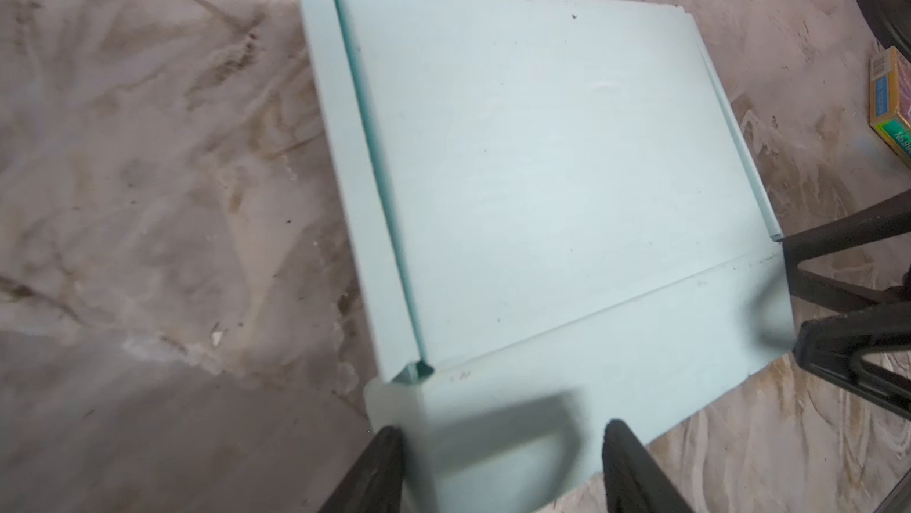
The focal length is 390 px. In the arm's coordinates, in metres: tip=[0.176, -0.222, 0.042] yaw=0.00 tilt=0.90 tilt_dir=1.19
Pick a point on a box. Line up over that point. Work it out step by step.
Box: at (902, 97)
Where the gripper would land: (498, 453)
Error right in the picture ≈ 0.366 m
Error up in the picture ≈ 0.213 m
Picture right, in the arm's axes = (cos(yaw), sin(yaw)) = (cos(0.00), sin(0.00)) = (1.000, 0.000)
Picture up, in the arm's axes = (-sin(yaw), cos(yaw)) = (0.000, 1.000)
Move = error right × picture right + error up × picture up = 0.366 × (1.000, 0.000) + 0.213 × (0.000, 1.000) = (0.366, 0.213) m
Target = tip + move = (0.176, -0.222) + (0.366, 0.213) = (0.542, -0.009) m
Length of the move = √(0.366² + 0.213²) = 0.423 m
Lined up to begin with (within 0.02 m)? 0.423 ≥ 0.02, so no
